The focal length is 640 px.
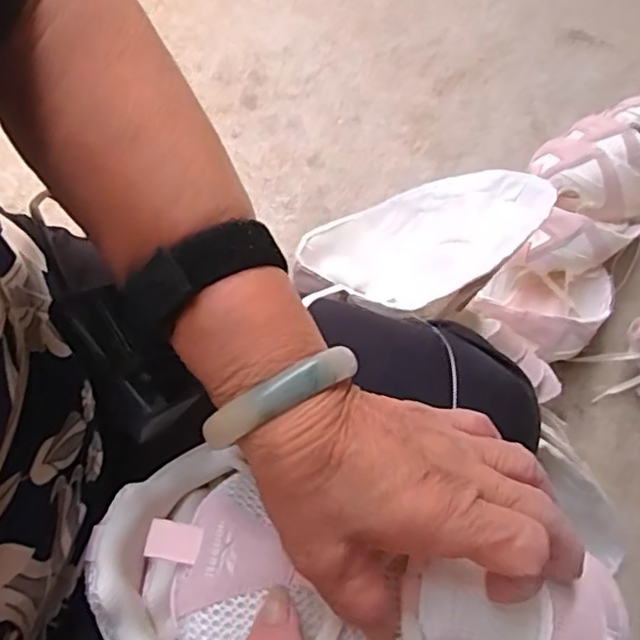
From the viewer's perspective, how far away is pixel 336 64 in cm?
102.9

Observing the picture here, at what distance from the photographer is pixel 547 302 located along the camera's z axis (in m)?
0.797

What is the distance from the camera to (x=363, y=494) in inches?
8.83

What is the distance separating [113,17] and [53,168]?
0.063 m

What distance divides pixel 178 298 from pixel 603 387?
69.7cm

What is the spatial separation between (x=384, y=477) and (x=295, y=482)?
3.1 cm

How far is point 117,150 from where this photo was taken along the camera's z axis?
0.236 meters

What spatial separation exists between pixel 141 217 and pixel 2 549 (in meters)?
0.150

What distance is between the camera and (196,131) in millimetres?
256

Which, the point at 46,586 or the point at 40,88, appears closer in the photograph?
the point at 40,88

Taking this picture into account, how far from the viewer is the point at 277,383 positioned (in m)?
0.232

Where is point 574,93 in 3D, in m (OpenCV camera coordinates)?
(0.397, -0.353, 0.997)

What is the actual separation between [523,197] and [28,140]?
0.410 m

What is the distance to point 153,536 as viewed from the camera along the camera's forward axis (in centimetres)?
27.1

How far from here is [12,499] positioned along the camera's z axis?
270 millimetres

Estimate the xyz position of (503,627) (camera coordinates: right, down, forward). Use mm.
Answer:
(77, 128, 266)

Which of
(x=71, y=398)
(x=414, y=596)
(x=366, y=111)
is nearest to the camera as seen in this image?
(x=414, y=596)

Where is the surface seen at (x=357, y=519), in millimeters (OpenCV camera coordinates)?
(13, 69, 223)

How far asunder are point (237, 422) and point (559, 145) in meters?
0.709

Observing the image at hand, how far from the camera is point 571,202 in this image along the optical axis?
783 millimetres

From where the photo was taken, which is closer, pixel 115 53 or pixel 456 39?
pixel 115 53

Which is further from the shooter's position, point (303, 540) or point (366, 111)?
point (366, 111)

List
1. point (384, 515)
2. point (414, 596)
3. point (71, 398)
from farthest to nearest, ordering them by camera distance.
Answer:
point (71, 398) → point (414, 596) → point (384, 515)
